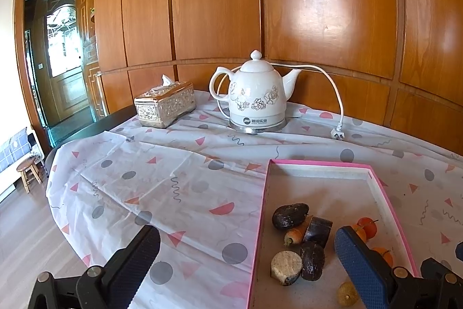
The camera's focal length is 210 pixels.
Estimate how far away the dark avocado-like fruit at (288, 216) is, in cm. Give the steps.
Actual size: about 4.7 cm
Edge pixels: (272, 221), (308, 210)
Size in the image = sqrt((308 - 272)^2 + (221 - 210)^2) = 38 px
Distance from the camera = focal length * actual size / size in the image = 210 * 4.7 / 38 = 26.0 cm
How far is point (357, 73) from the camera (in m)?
0.465
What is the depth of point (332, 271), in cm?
20.5
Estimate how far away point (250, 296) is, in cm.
16.4
